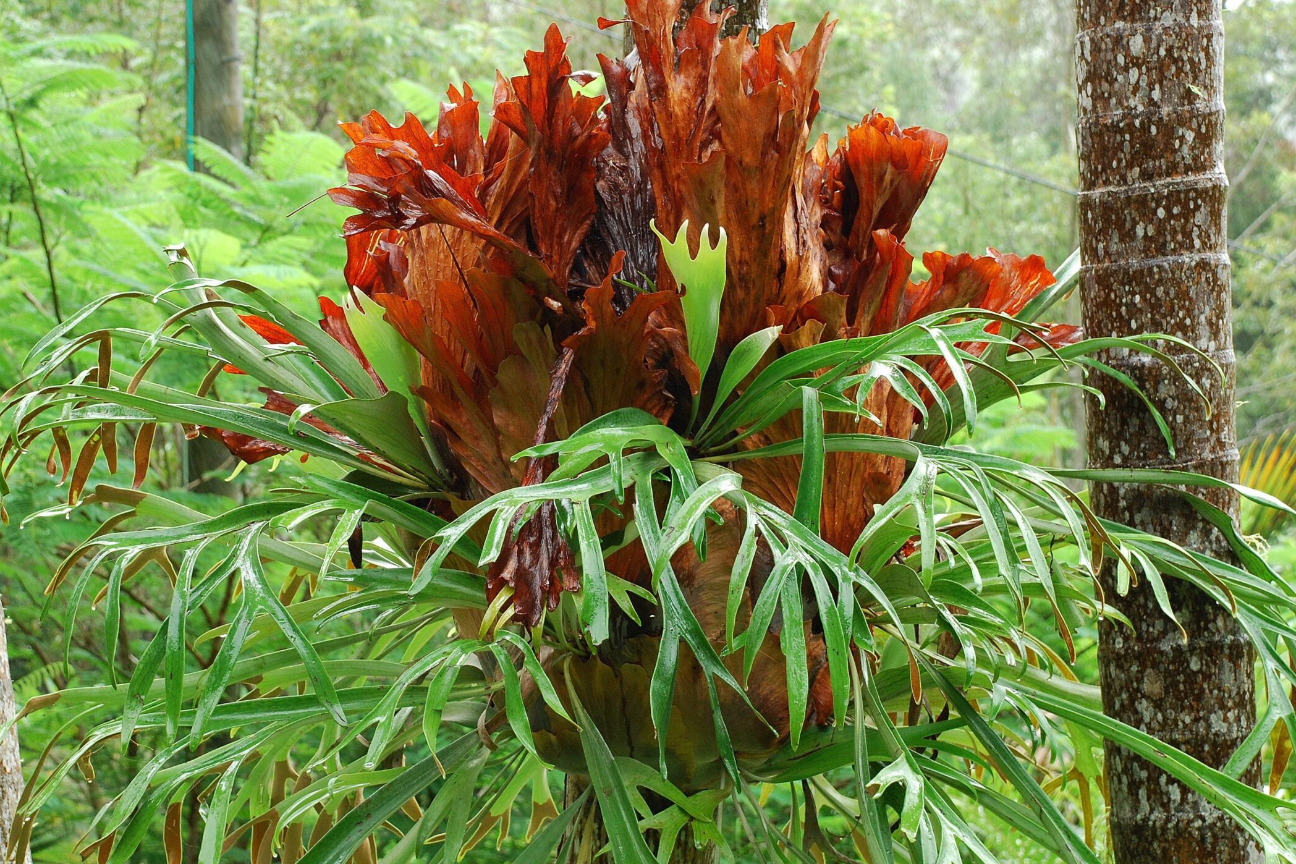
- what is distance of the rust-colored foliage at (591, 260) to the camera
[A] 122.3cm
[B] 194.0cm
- B
